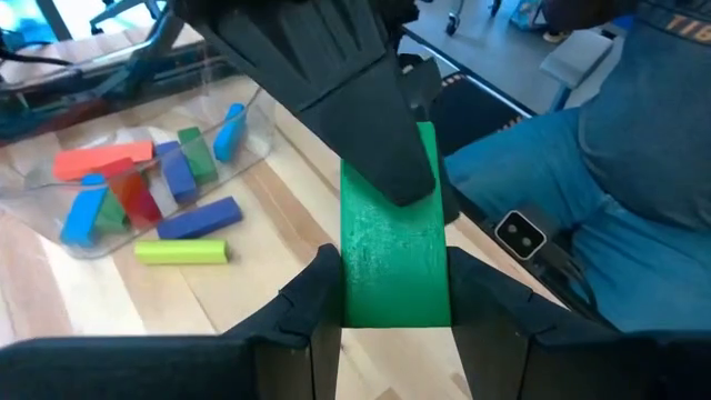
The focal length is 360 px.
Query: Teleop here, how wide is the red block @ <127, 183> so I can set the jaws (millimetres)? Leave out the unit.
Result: 27
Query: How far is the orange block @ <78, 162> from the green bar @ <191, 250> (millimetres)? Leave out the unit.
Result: 171
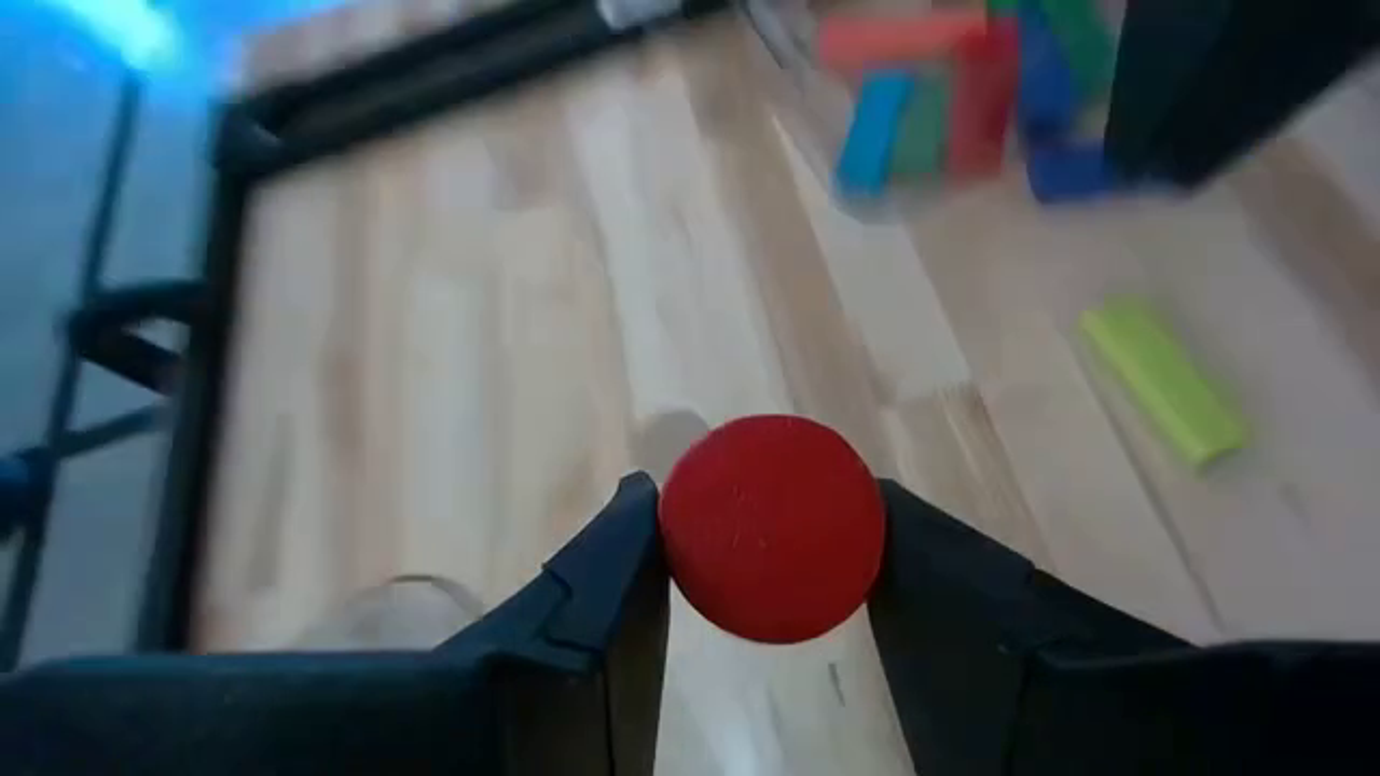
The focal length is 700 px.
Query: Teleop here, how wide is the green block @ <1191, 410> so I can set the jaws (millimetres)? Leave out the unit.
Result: 27
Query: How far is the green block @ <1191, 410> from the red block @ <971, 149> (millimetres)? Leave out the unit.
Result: 157
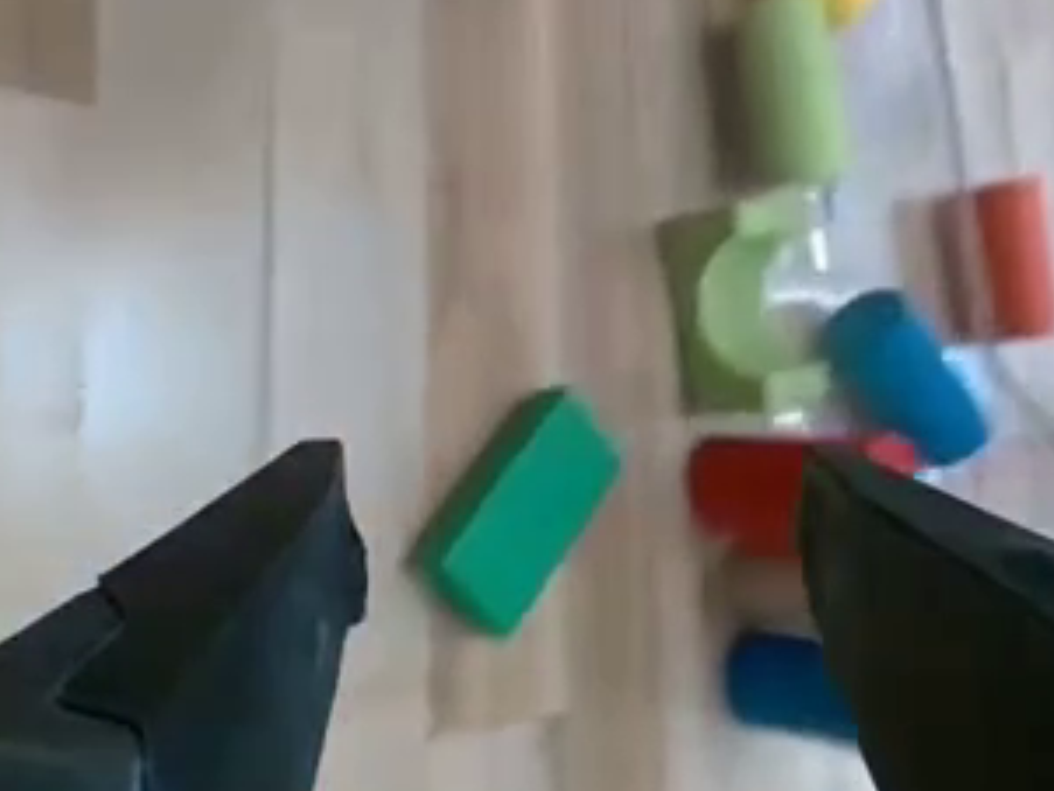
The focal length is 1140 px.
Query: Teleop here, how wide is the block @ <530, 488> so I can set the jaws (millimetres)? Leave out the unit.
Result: 33
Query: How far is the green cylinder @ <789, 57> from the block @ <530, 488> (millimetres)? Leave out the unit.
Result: 164
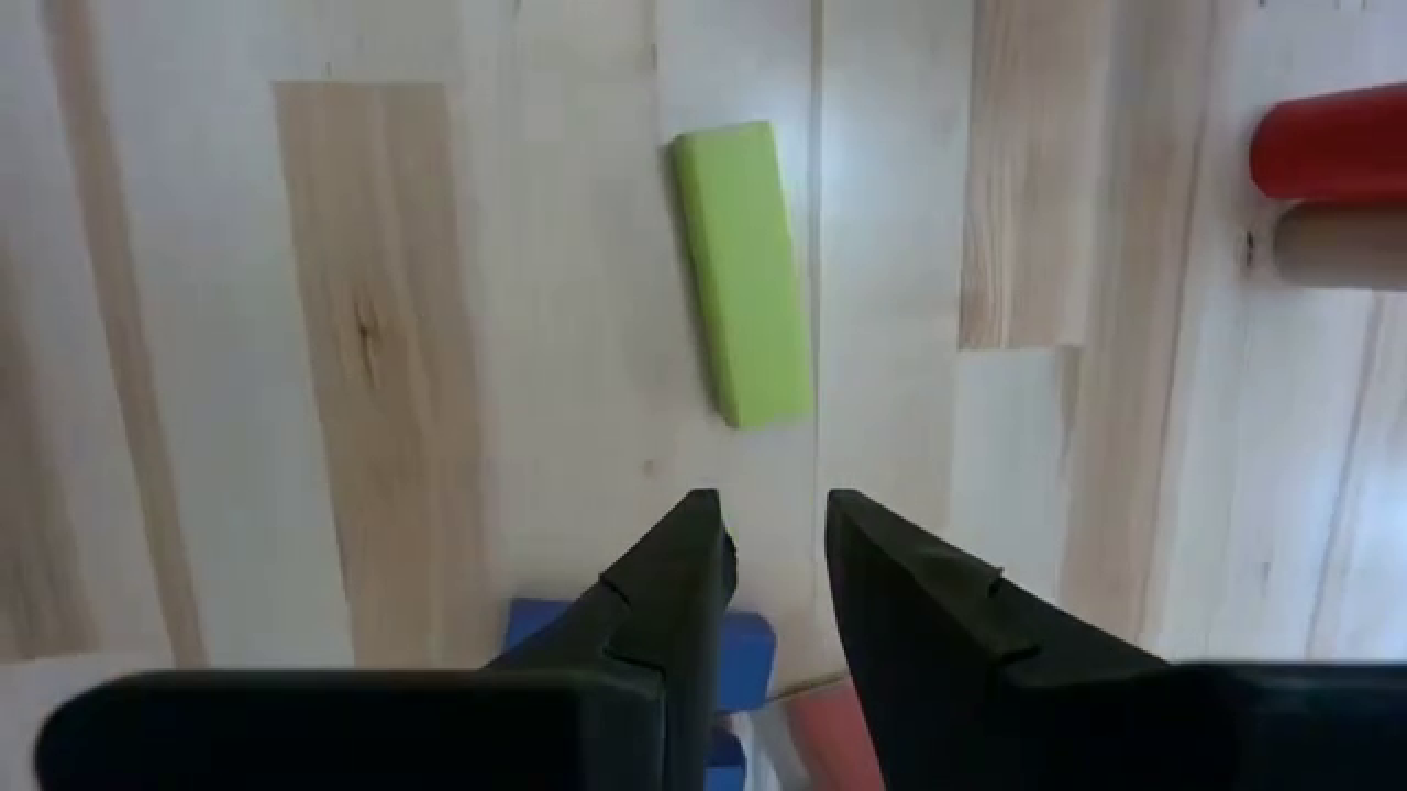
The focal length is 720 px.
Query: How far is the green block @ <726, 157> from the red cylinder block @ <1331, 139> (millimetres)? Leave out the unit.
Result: 171
